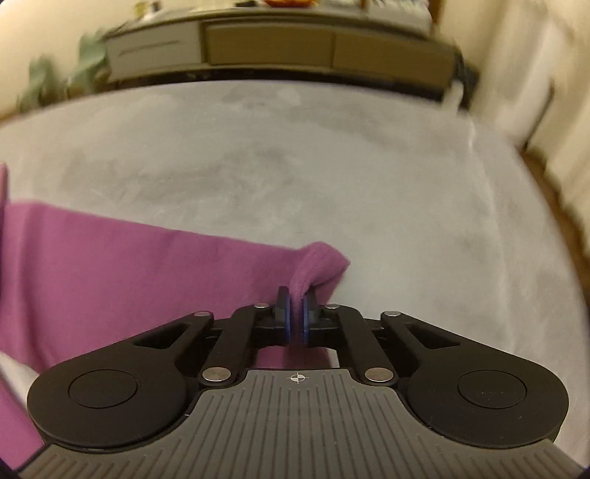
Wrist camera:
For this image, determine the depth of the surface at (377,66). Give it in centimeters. It's about 100 cm away.
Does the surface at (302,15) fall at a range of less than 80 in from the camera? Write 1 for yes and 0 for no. 1
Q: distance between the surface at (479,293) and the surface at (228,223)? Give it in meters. It comes to 0.20 m.
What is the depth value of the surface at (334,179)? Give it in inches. Close to 9 in.
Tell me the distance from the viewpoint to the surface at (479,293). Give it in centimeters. The camera is 17 cm from the surface at (479,293).
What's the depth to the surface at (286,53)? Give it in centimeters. About 99 cm.
